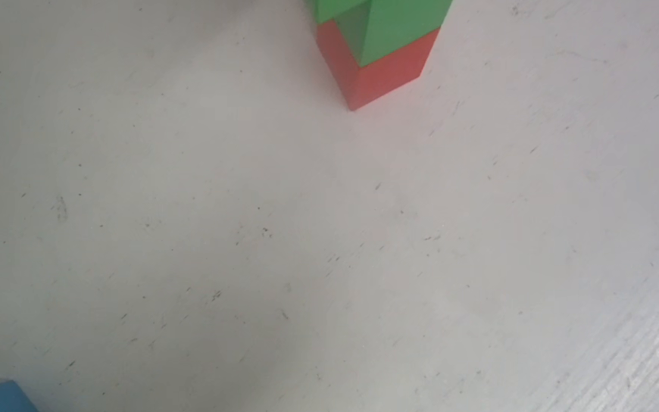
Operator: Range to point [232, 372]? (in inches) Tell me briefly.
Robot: From where the picture was taken, point [232, 372] is about 7.5 in away.
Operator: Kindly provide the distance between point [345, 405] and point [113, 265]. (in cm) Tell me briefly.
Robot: The Euclidean distance from point [345, 405] to point [113, 265] measures 10.2 cm.
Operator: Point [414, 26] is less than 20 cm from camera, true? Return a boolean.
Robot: true
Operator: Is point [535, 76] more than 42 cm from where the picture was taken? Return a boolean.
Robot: false
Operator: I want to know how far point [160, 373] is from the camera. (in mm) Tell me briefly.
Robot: Seen from the camera, point [160, 373] lies at a depth of 189 mm.
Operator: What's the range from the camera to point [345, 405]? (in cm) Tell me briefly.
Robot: The depth of point [345, 405] is 18.8 cm.
